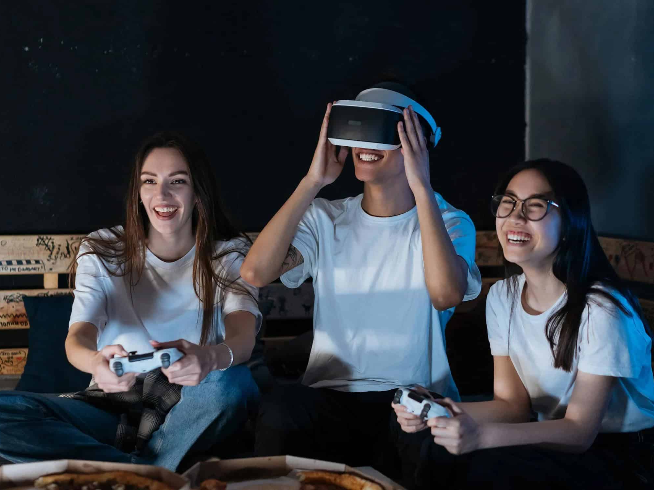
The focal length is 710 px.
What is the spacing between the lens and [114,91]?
3031 mm

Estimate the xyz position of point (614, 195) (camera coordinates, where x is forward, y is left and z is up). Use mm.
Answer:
(2848, -1143, 196)

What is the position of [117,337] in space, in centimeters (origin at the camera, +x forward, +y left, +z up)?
(203, 60, -27)

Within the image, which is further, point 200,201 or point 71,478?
point 200,201

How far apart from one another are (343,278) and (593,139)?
1.49 m

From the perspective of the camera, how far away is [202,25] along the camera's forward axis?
3090mm

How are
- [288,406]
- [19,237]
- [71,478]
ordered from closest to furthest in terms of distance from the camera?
1. [71,478]
2. [288,406]
3. [19,237]

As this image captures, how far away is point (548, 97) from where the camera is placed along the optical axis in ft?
10.7

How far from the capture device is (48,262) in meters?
3.01

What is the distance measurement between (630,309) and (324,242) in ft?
2.79

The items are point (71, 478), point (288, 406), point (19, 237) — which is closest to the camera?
point (71, 478)

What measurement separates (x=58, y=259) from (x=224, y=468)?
6.34 feet

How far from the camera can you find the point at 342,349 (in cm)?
200

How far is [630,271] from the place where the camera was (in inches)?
109

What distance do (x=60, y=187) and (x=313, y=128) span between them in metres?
1.12

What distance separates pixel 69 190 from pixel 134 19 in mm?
778

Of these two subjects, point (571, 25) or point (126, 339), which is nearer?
point (126, 339)

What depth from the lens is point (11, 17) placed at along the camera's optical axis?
2.91 metres

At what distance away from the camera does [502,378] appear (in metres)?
1.76

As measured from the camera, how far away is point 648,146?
8.72ft

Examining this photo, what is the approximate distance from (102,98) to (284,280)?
1450 mm

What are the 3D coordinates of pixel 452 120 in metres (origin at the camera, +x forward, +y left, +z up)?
(3.36, -0.59, 0.59)

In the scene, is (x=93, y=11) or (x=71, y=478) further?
(x=93, y=11)
